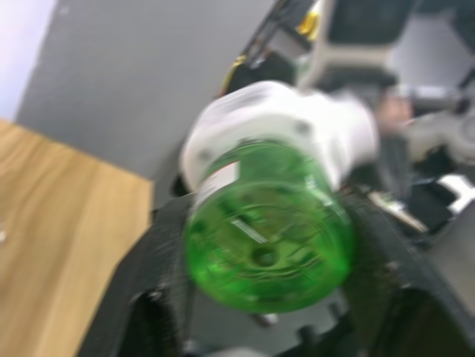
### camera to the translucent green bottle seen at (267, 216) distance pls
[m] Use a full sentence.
The translucent green bottle seen at (267, 216) appears at a camera distance of 0.071 metres.

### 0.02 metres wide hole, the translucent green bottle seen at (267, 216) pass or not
no

